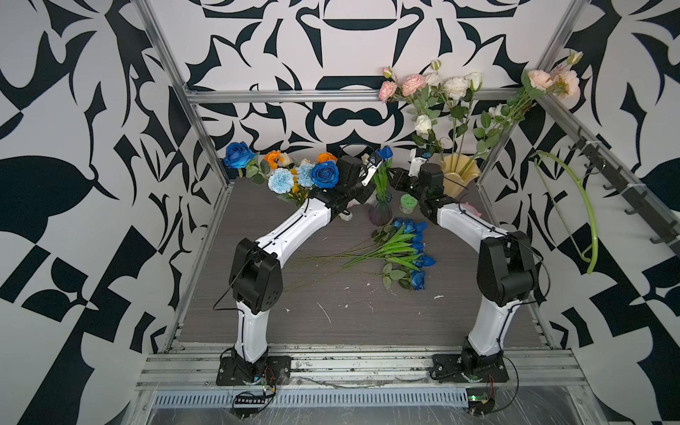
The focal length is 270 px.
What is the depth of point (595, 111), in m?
0.721
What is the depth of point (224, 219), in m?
1.095
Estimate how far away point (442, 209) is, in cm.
68.7
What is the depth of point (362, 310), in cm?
86.9
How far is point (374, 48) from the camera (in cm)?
84.5
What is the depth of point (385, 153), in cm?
91.9
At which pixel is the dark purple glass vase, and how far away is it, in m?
(380, 213), 1.033 m
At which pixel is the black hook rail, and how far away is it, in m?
(641, 203), 0.561 m
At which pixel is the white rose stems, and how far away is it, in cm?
(450, 96), 89.5 cm
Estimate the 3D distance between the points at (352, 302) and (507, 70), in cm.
94.2
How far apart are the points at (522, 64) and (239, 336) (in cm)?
117.4
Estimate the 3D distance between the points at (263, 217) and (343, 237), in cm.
34.1
